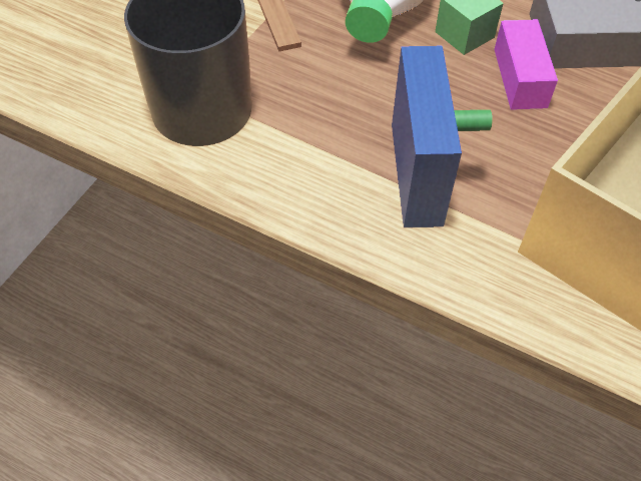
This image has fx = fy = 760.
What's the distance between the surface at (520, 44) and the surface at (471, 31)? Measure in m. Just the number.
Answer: 0.037
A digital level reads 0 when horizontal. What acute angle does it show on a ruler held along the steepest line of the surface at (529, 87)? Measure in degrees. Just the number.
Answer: 90
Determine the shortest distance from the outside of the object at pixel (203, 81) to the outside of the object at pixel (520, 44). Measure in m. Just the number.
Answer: 0.174
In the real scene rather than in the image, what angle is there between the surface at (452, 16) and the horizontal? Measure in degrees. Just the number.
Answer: 90
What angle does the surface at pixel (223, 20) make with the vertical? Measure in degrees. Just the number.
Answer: 0
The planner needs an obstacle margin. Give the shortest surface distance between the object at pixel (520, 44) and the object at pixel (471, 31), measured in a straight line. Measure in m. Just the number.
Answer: 0.009
